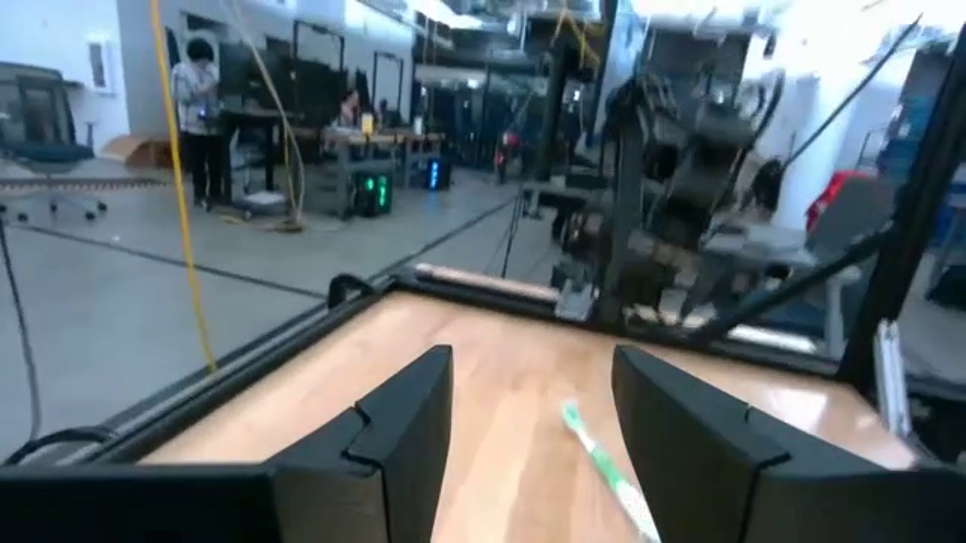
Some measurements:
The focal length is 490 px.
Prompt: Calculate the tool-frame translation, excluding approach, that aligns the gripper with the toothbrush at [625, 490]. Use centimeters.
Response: Right 11.2 centimeters, down 27.2 centimeters.

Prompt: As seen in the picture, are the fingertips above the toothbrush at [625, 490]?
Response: Yes.

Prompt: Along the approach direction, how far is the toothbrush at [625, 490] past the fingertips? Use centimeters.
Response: 24.6 centimeters.

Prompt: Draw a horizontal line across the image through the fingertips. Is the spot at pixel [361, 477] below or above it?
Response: Below.

